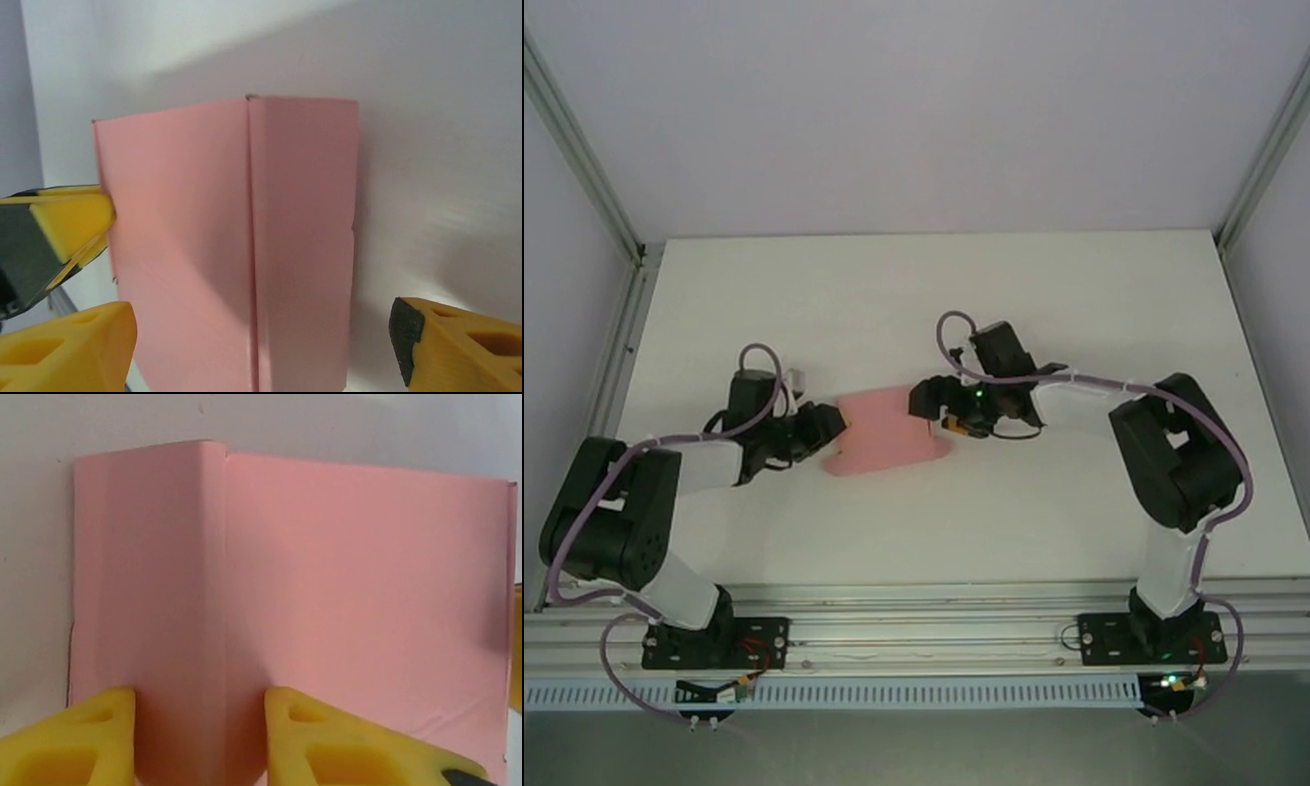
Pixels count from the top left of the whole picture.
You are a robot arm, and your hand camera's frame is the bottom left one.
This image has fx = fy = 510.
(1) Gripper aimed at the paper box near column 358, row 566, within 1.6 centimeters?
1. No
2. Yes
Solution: 1
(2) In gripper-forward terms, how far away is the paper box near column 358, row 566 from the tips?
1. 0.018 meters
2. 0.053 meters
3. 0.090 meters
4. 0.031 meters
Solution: 4
